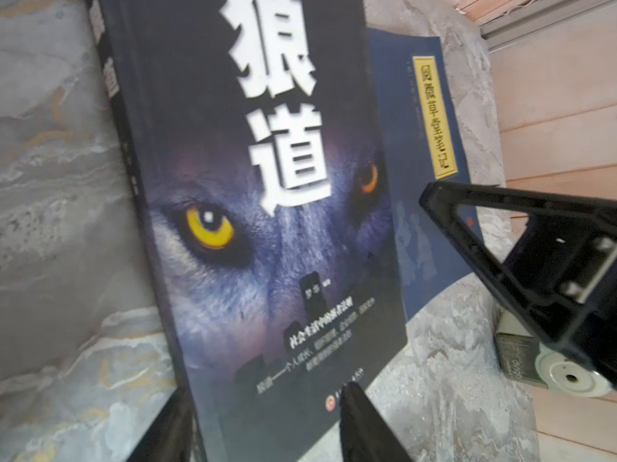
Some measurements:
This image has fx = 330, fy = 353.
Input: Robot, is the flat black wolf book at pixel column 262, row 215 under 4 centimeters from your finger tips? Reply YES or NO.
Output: NO
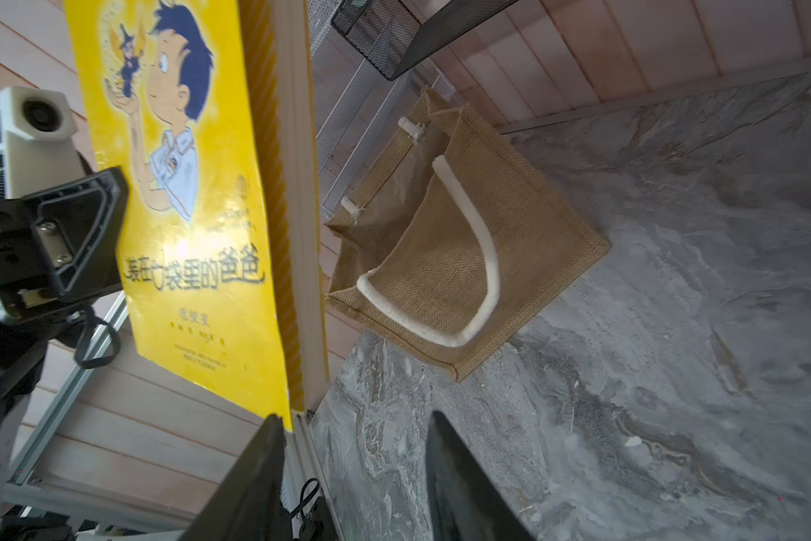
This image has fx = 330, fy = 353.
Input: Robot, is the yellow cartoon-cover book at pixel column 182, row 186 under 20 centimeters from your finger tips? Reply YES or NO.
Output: YES
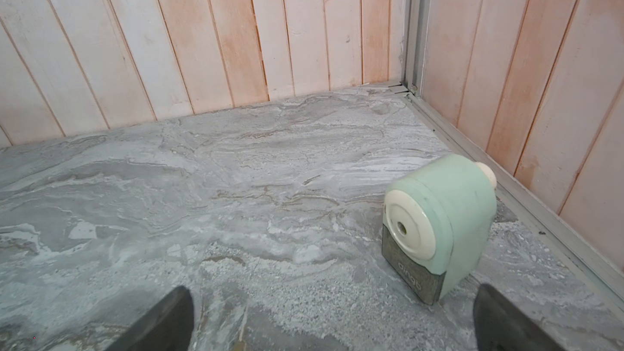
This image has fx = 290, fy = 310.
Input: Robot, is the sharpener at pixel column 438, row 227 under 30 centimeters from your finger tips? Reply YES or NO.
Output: YES
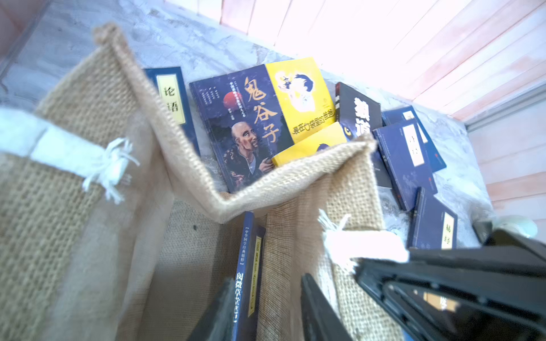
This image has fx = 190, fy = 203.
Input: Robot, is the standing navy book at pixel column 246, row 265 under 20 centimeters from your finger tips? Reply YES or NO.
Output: YES
